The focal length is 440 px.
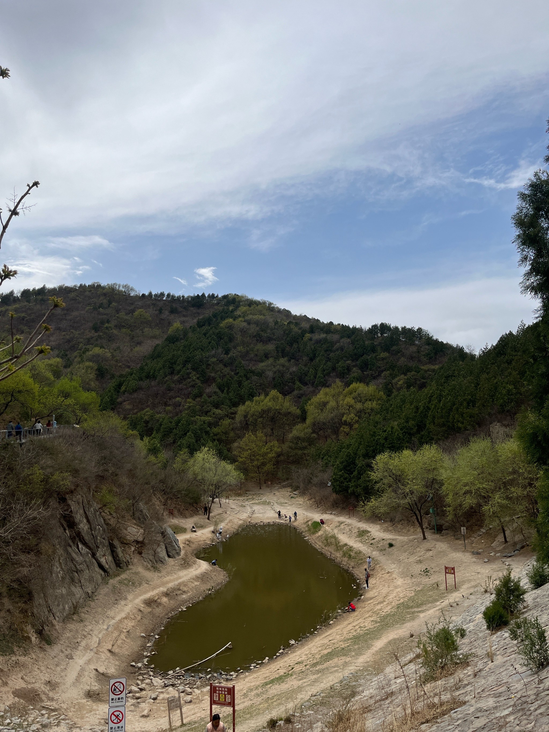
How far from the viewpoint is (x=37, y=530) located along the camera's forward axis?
2211 centimetres

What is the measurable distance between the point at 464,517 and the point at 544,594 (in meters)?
25.1

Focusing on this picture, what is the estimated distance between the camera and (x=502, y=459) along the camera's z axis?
94.1ft

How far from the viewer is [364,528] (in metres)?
44.3

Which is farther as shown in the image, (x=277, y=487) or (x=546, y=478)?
(x=277, y=487)

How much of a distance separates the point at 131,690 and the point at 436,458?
26.5 meters

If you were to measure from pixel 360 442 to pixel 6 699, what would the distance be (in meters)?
46.5

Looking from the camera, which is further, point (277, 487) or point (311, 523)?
point (277, 487)

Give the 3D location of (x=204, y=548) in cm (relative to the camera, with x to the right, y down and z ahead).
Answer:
(-706, 1841, 4441)

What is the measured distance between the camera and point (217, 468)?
56.8 metres

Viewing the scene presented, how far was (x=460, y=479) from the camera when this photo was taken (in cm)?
3109

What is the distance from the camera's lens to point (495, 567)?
83.7ft

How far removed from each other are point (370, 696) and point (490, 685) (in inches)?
207

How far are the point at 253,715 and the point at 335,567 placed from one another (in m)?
25.7

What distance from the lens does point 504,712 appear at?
704cm

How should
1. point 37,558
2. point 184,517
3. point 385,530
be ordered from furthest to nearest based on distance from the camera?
point 184,517, point 385,530, point 37,558

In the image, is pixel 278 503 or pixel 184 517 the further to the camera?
pixel 278 503

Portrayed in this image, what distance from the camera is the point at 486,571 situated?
82.6 feet

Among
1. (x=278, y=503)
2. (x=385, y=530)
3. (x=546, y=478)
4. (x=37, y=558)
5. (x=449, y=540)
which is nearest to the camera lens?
(x=546, y=478)

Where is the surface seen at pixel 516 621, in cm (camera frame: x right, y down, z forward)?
(562, 593, 1021)

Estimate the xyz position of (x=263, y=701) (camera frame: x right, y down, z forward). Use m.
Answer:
(-0.39, 11.68, 15.35)

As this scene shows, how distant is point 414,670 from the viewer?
42.1ft

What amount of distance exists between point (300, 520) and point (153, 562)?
27.8 metres
